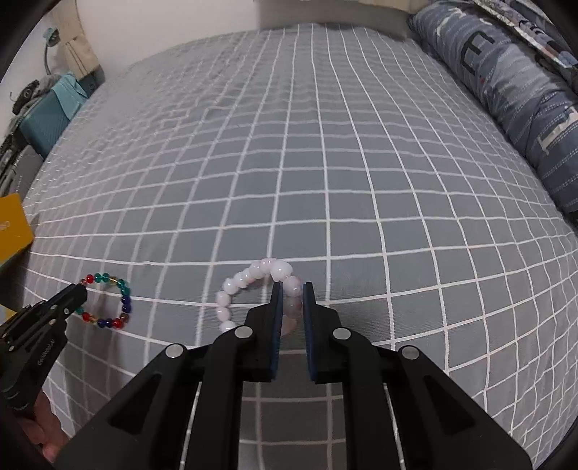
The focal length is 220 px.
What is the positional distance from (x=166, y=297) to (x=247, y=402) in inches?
4.42

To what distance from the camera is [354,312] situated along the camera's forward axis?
0.157 meters

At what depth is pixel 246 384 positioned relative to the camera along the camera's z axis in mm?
132

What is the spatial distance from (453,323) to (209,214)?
0.251 metres

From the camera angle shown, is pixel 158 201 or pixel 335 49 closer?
pixel 158 201

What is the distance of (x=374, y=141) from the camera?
273mm

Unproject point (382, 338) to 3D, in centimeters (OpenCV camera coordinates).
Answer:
(6.5, 7.7, 14.5)

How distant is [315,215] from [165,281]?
0.153 metres

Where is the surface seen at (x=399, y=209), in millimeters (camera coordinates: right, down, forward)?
(105, -26, 208)

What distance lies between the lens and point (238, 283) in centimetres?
16.8

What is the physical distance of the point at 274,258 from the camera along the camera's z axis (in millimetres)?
177

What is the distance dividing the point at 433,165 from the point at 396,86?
27.9cm

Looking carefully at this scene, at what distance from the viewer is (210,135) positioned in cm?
29.6

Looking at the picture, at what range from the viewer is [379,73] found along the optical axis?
1.368ft

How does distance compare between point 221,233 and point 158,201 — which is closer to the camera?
point 221,233

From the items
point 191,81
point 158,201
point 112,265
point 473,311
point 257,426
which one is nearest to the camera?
point 257,426

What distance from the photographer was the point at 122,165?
11.11 inches
